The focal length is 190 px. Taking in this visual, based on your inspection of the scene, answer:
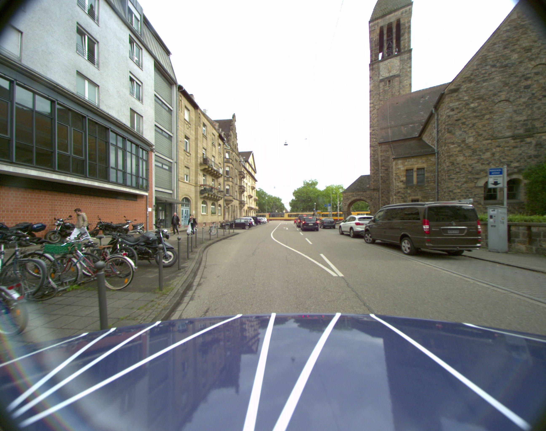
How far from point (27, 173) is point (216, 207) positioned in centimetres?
2287

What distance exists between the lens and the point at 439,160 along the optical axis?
636 inches

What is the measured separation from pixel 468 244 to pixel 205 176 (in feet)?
89.0

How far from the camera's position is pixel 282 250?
376 inches

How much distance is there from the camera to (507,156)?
42.0 feet

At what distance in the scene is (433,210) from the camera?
248 inches

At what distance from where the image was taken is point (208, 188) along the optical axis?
27.3m

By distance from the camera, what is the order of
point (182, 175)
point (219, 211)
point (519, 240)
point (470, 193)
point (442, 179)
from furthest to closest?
1. point (219, 211)
2. point (182, 175)
3. point (442, 179)
4. point (470, 193)
5. point (519, 240)

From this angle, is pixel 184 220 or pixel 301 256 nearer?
pixel 301 256

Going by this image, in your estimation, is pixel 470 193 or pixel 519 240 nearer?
pixel 519 240

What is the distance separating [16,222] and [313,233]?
18.4 m

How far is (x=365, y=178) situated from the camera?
41.9 meters

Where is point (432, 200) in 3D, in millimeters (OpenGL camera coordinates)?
(13642, 1525, -16553)

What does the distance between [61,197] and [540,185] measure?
26370mm

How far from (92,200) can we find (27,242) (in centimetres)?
417

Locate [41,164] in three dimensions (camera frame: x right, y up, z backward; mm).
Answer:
(-19818, 4547, -16327)

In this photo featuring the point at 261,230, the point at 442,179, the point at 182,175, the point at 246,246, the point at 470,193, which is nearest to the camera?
the point at 246,246

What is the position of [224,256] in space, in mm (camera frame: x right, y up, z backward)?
(-2195, -1723, -8411)

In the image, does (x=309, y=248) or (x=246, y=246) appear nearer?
(x=309, y=248)

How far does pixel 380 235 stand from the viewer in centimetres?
913

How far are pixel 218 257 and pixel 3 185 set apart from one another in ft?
30.7

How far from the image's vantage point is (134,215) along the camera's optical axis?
14.7 metres

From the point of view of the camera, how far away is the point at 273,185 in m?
49.0
